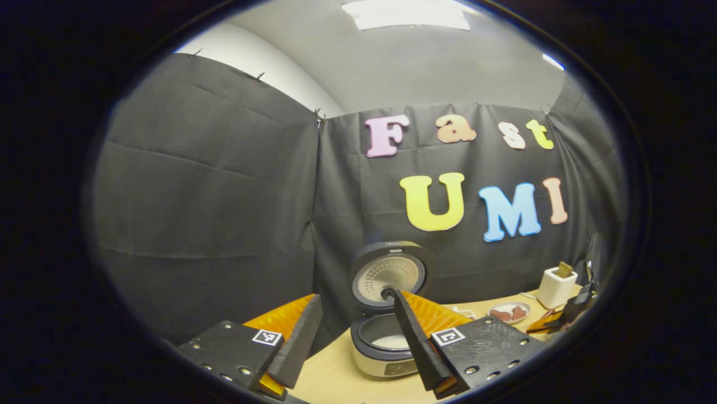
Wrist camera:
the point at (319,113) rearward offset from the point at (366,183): 0.33 m
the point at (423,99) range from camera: 2.23 m
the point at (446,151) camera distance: 0.89 m
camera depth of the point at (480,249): 0.70 m
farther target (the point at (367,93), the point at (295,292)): The point at (367,93)
